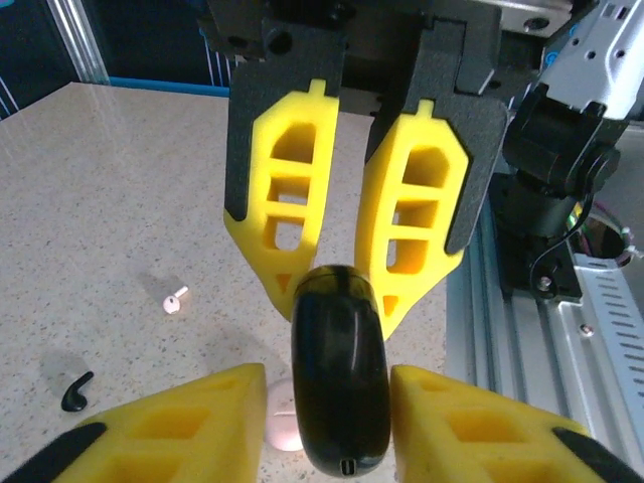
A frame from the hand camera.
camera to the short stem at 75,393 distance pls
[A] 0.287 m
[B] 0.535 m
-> [A] 0.287 m
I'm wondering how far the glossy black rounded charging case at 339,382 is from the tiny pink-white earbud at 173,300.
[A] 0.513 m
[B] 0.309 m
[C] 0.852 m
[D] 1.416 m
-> [B] 0.309 m
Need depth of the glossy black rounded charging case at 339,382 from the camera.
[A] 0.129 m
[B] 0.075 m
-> [B] 0.075 m
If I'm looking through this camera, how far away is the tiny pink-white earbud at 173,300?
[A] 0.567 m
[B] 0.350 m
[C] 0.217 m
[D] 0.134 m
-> [B] 0.350 m
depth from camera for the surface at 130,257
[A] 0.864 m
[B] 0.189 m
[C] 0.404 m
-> [C] 0.404 m
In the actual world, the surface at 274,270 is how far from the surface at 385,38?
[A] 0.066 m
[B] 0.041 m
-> [A] 0.066 m
